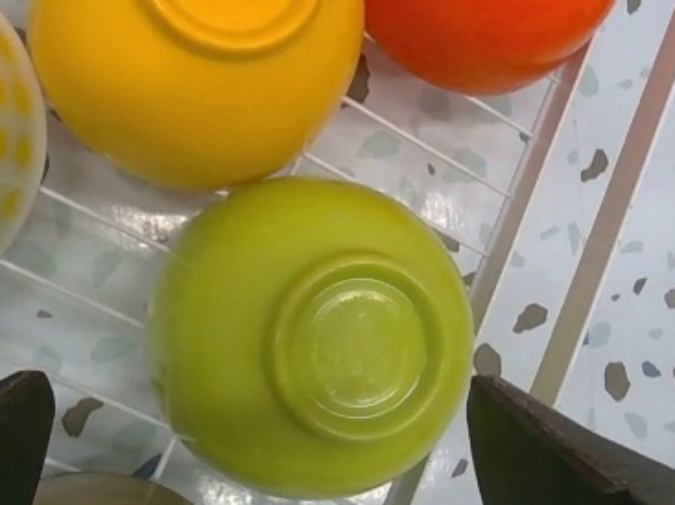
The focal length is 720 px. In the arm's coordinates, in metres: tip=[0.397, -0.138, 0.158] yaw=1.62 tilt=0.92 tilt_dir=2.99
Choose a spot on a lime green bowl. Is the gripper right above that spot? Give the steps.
Lime green bowl: at (312, 332)
Going straight down, the gripper lands at: (215, 366)
Gap right in the image ≈ 0.024 m
Gap up in the image ≈ 0.010 m
Image right, in the arm's axes = (cos(yaw), sin(yaw)) = (cos(1.62), sin(1.62)) = (-0.049, 0.999)
Image up, in the arm's axes = (-sin(yaw), cos(yaw)) = (-0.999, -0.049)
Move = gap right · image right + gap up · image up = 0.024 · (-0.049, 0.999) + 0.010 · (-0.999, -0.049) = (-0.011, 0.023) m
New position = tip + move = (0.397, -0.138) + (-0.011, 0.023) = (0.386, -0.115) m
Length of the move = √((-0.011)² + 0.023²) = 0.025 m
Lined up (within 0.02 m)? 0.025 ≥ 0.02, so no
